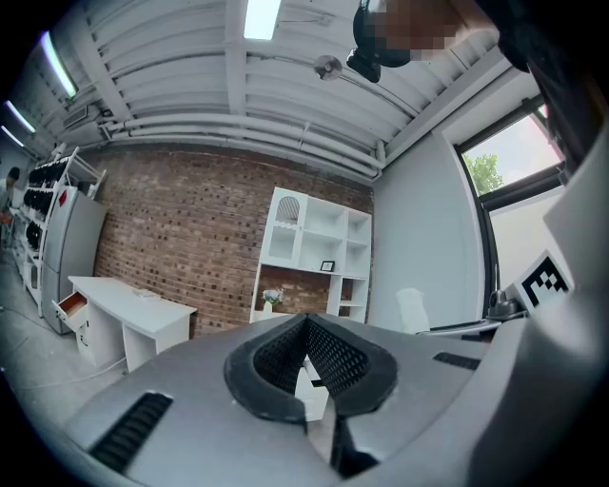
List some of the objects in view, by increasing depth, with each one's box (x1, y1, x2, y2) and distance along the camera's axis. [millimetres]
1. white desk: [250, 310, 287, 322], 1127 mm
2. white shelf cabinet: [250, 188, 372, 322], 1193 mm

